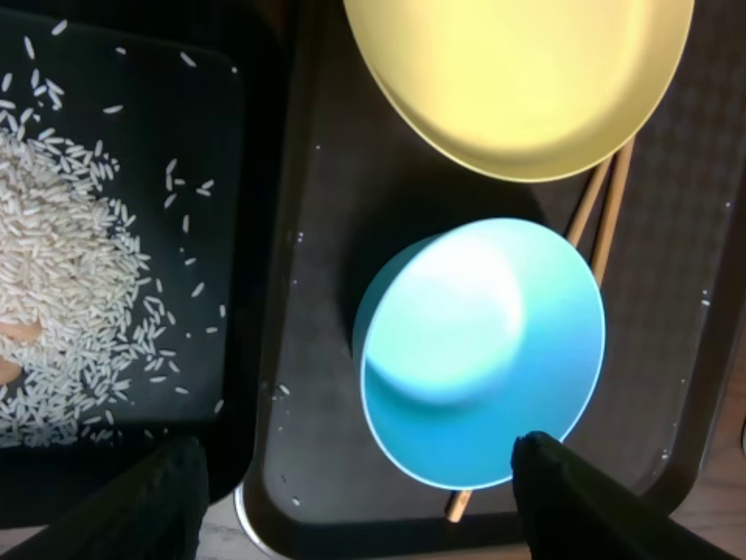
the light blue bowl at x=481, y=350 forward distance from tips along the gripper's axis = 5.9 in.
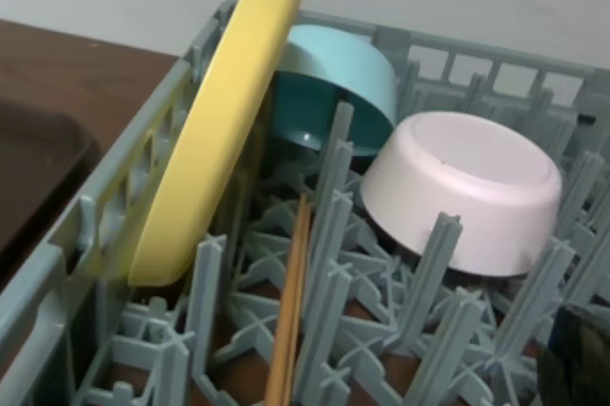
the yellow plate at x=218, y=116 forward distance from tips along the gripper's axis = 5.5 in.
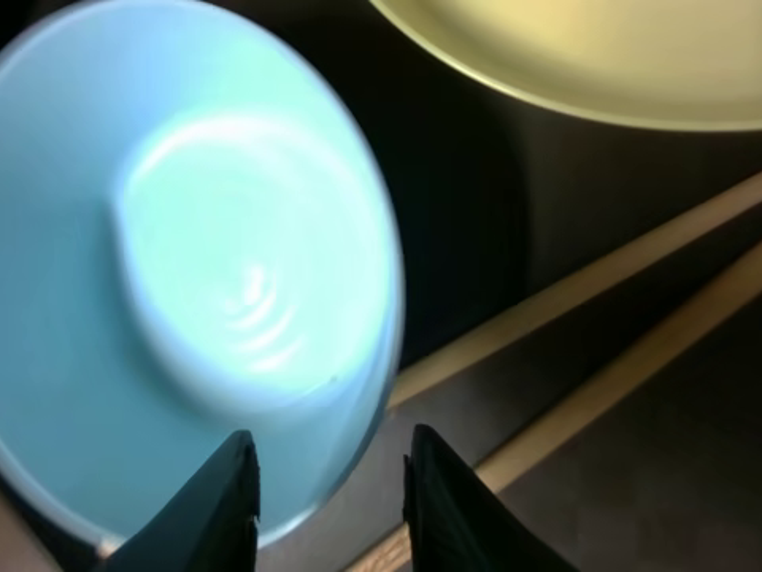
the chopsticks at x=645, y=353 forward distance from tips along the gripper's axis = 1.2 in.
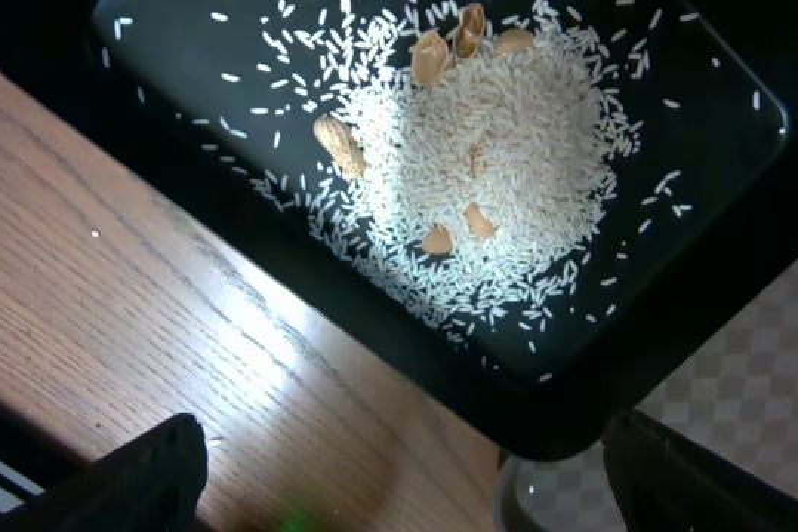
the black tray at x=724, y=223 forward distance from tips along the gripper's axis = 4.8 in.
